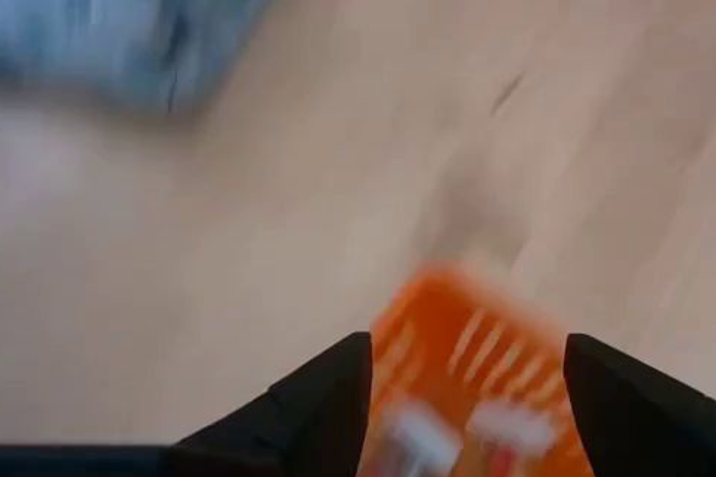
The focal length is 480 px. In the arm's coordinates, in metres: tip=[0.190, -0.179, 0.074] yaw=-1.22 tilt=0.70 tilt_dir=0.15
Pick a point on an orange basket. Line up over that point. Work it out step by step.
Orange basket: at (468, 399)
Where the gripper would land: (413, 389)
Offset right in the image ≈ 0.021 m
Offset up in the image ≈ -0.003 m
Image right, in the arm's axes = (cos(yaw), sin(yaw)) = (cos(-1.22), sin(-1.22)) = (0.344, -0.939)
Image up, in the arm's axes = (-sin(yaw), cos(yaw)) = (0.939, 0.344)
Move = offset right × image right + offset up × image up = 0.021 × (0.344, -0.939) + (-0.003) × (0.939, 0.344) = (0.004, -0.021) m
Goal = tip + move = (0.190, -0.179) + (0.004, -0.021) = (0.194, -0.200) m
Distance to move = √(0.004² + (-0.021)²) = 0.021 m
Already lined up (within 0.02 m)? 0.021 ≥ 0.02, so no
